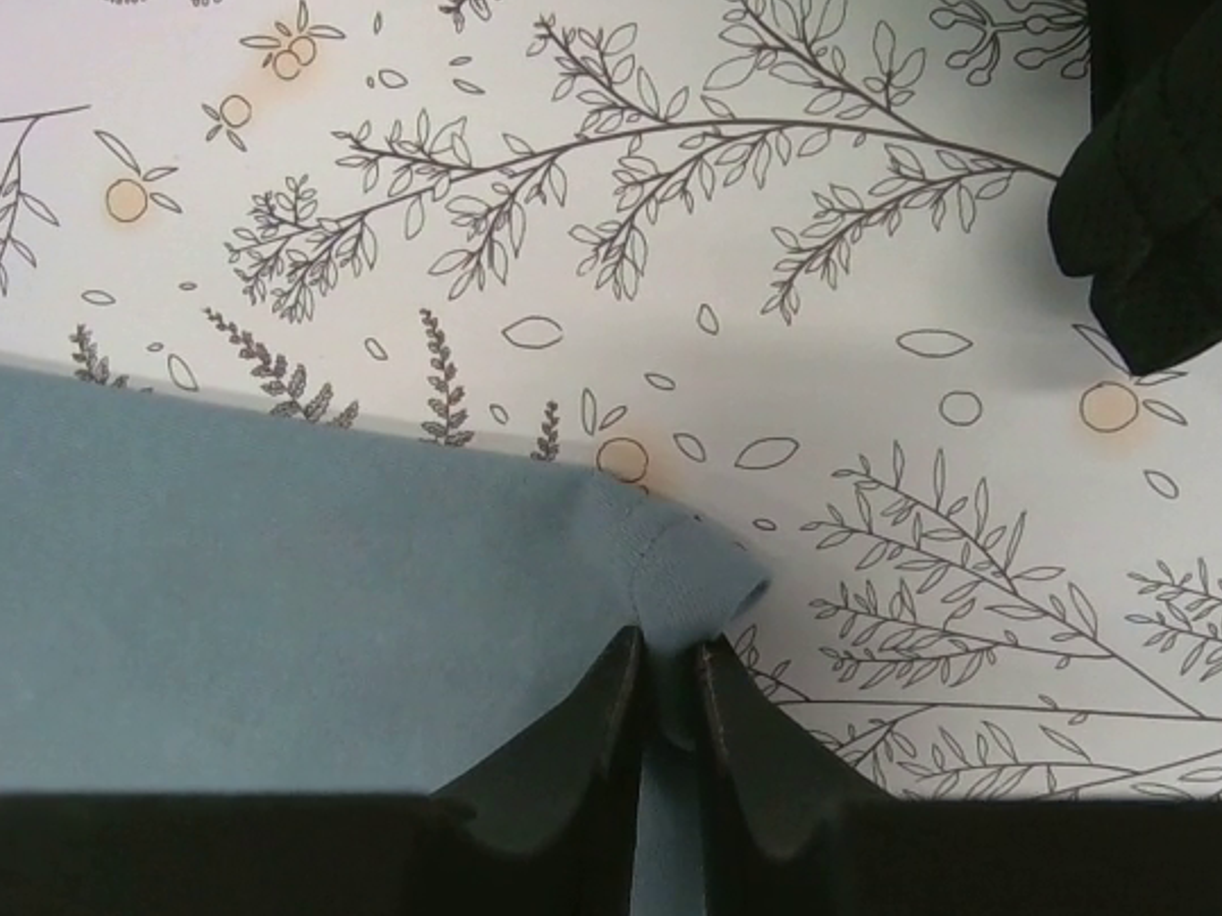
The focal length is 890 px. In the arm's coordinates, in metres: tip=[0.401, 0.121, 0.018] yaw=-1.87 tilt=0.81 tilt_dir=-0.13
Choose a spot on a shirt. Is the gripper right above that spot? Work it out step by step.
Shirt: pixel (248, 567)
Going straight down, the gripper lands at: (669, 644)
Gap right in the image ≈ -0.080 m
Gap up in the image ≈ 0.012 m
Image right, in the arm's axes = (cos(yaw), sin(yaw)) = (cos(-1.87), sin(-1.87)) = (-0.295, -0.956)
Image up, in the arm's axes = (-sin(yaw), cos(yaw)) = (0.956, -0.295)
Move = gap right × image right + gap up × image up = -0.080 × (-0.295, -0.956) + 0.012 × (0.956, -0.295) = (0.035, 0.073) m
New position = tip + move = (0.401, 0.121) + (0.035, 0.073) = (0.436, 0.194) m
Distance to move = √(0.035² + 0.073²) = 0.081 m
Lined up (within 0.02 m)? 0.081 ≥ 0.02, so no
